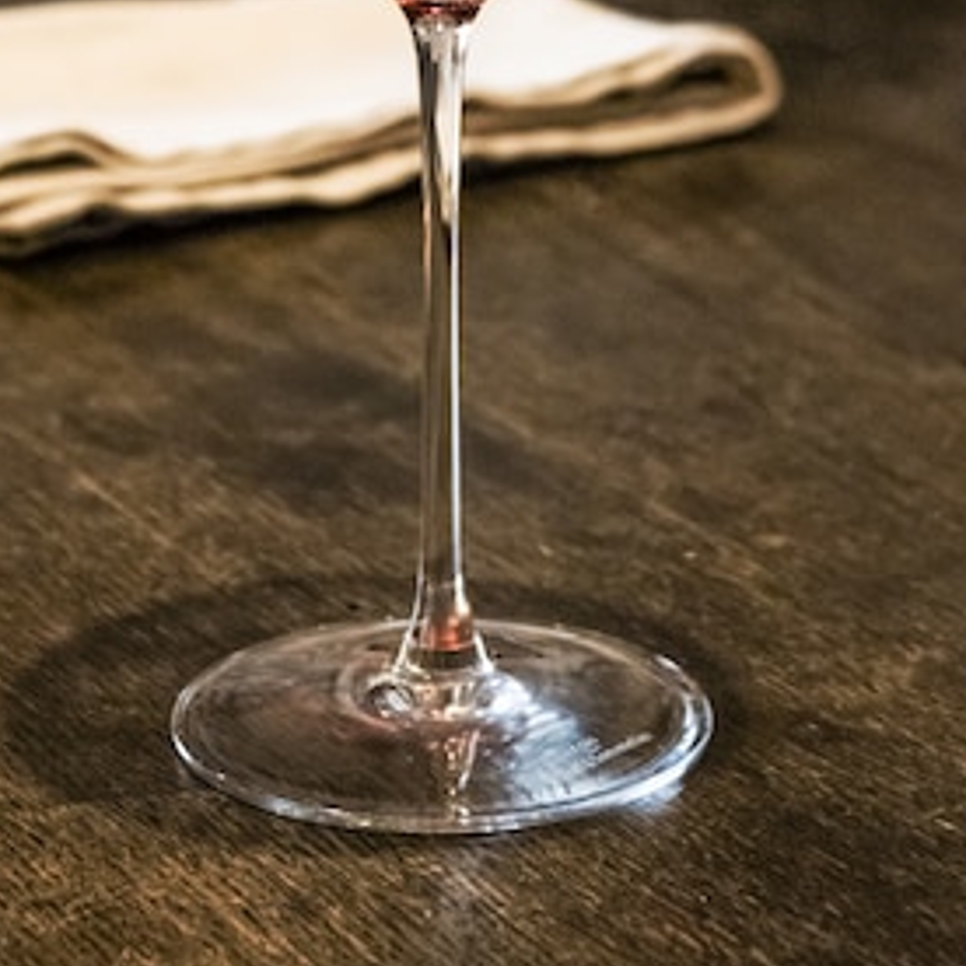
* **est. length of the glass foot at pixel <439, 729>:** 8.1 cm
